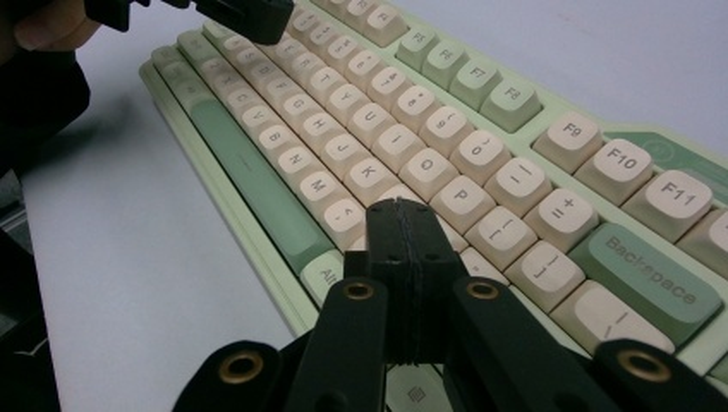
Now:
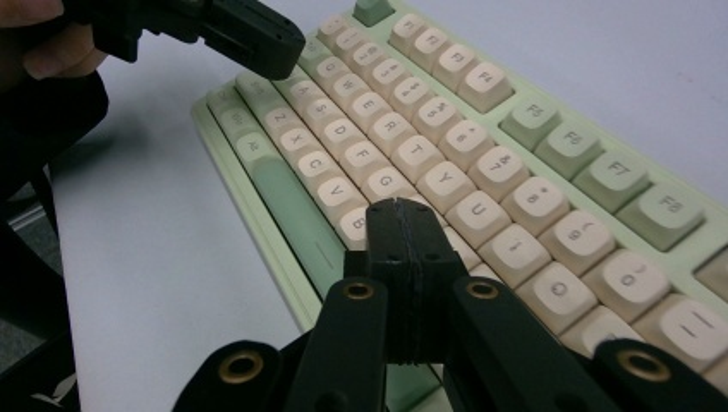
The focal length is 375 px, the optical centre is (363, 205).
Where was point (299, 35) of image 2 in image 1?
out of view
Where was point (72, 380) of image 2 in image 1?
[47, 339]
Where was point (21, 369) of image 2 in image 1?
out of view
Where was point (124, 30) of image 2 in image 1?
out of view
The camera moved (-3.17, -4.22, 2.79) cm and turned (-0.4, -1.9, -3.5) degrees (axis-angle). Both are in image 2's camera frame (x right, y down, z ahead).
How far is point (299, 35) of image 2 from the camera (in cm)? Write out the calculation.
Same point in image 1: out of view, so can't triangulate
Depth ≈ 16.7 cm
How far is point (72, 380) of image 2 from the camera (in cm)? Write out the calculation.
Same point in image 1: (47, 339)
Lens distortion: small
Corrected for the turn = (47, 339) rotated by (0.4, 1.9, 3.5) degrees = (61, 314)
Parallax in y = 314 − 380 = -66 px
Pixels from centre = 314 − 205 = 109 px
Depth = (focal length × move down − pixels from centre × move ahead) / parallax = (375 × (-4.22) − 109 × 2.79) / (-66) = (-1582.5 − 304.11) / (-66) = -1886.61 / (-66) = 28.6 cm
